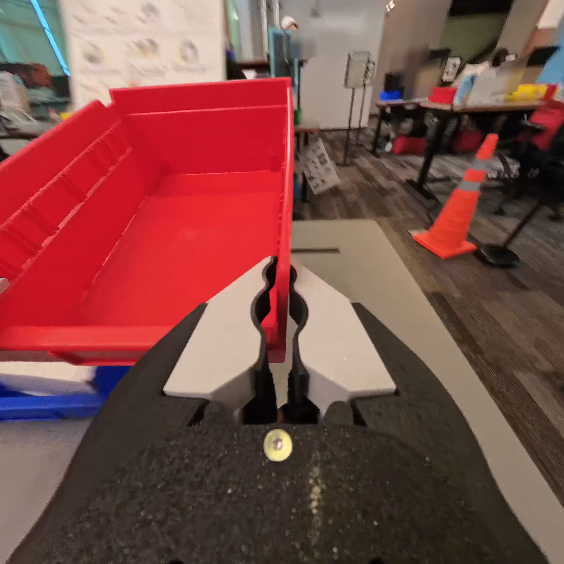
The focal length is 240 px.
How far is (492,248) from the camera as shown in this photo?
161.4 cm

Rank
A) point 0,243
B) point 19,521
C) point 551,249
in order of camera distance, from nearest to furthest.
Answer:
1. point 0,243
2. point 19,521
3. point 551,249

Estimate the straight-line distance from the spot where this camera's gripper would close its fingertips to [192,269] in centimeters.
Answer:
12.1

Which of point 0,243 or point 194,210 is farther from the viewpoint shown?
point 194,210

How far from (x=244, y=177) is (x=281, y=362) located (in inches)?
10.48

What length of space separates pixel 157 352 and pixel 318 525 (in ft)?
0.198

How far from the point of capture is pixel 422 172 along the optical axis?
2480 millimetres

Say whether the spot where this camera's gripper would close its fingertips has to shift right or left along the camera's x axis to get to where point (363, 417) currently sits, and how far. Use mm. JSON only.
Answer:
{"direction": "right", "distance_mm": 21}

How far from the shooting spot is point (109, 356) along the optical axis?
14.6cm

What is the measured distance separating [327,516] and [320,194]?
2.807m

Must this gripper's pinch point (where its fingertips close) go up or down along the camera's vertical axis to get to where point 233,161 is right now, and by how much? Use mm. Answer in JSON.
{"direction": "up", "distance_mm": 150}

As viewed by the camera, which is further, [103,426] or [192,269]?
[192,269]

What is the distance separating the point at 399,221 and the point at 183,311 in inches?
87.81

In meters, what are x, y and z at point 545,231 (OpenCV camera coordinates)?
(2.062, -0.392, 1.853)

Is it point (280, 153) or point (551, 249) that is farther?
point (551, 249)

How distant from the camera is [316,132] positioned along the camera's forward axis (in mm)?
2093

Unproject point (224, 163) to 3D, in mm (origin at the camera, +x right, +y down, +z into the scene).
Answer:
(-79, -163, 326)

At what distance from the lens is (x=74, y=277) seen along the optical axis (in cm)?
21.3

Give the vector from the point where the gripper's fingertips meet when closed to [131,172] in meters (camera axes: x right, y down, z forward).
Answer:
(-0.182, -0.118, 0.135)

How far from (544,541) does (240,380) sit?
34.3 centimetres

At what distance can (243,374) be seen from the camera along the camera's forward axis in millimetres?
68

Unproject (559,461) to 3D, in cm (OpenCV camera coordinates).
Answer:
(88.8, 57.3, 75.7)

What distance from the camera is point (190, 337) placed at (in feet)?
0.262

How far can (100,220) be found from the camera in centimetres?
24.3

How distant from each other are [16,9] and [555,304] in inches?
316.79

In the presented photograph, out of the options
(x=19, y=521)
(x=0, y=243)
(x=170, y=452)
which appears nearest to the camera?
(x=170, y=452)

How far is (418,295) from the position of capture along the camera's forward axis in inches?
17.80
